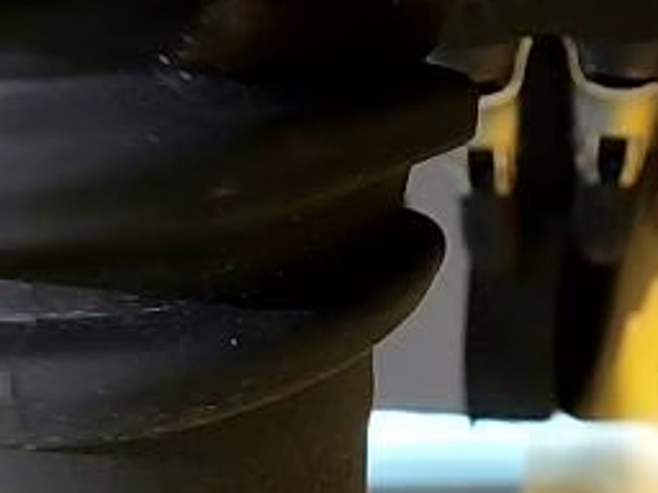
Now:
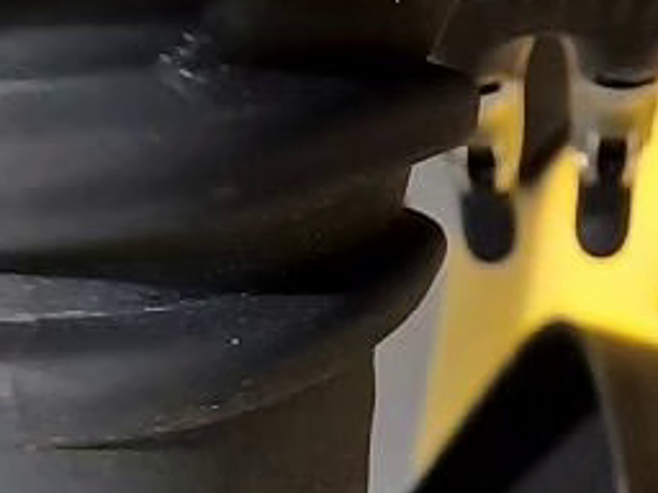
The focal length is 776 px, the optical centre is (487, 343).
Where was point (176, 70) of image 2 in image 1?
on the gripper
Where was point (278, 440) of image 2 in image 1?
on the gripper
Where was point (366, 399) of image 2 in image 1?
on the gripper
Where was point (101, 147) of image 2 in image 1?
on the gripper
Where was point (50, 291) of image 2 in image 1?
on the gripper
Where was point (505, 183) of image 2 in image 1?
on the gripper
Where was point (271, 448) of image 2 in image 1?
on the gripper
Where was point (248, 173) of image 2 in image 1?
on the gripper
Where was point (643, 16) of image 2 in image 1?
on the gripper
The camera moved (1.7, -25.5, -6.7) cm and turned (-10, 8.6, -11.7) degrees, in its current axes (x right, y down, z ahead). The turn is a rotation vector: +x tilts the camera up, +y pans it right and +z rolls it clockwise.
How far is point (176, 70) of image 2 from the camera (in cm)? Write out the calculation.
Same point in image 1: it moves with the camera, so can't triangulate
Depth by eye ≈ 5.2 cm
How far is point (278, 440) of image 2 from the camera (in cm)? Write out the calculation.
Same point in image 1: it moves with the camera, so can't triangulate
Depth by eye ≈ 7.8 cm
